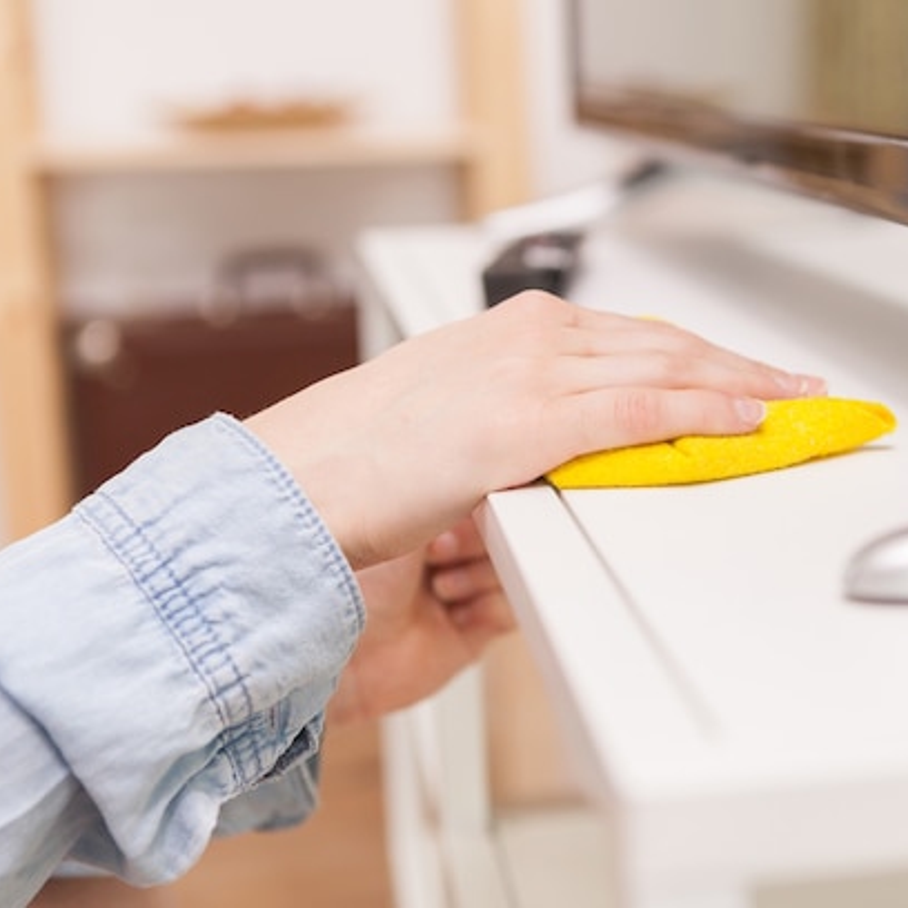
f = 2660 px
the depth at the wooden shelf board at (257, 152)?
2.60 metres

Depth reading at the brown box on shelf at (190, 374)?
2.61 metres

